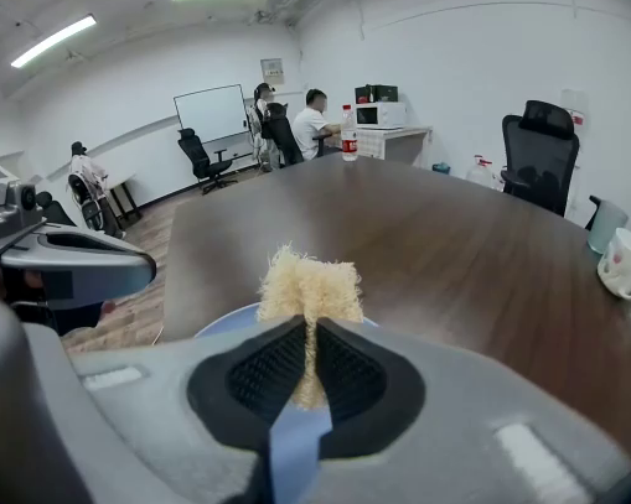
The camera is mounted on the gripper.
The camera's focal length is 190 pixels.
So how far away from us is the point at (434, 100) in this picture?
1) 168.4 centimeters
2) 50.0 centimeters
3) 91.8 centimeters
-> 1
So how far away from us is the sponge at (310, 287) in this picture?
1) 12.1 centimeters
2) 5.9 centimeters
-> 1
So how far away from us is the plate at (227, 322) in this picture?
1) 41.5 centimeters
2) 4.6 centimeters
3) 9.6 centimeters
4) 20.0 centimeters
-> 4
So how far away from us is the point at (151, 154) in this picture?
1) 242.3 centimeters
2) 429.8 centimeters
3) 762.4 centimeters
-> 1
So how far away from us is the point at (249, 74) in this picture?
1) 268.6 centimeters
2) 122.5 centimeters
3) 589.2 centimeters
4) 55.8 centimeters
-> 1
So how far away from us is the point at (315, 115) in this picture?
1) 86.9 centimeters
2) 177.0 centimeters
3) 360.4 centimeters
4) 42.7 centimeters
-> 2
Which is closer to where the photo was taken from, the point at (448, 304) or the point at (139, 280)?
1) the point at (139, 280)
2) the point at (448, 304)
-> 1
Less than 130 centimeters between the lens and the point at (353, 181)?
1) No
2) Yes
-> 2
